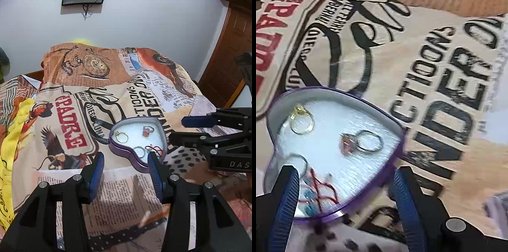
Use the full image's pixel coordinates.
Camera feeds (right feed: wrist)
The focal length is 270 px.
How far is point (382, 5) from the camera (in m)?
0.33
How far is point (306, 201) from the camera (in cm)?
16.4
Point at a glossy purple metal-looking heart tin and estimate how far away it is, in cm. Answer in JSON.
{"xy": [397, 151], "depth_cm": 17.0}
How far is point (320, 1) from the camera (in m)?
0.30
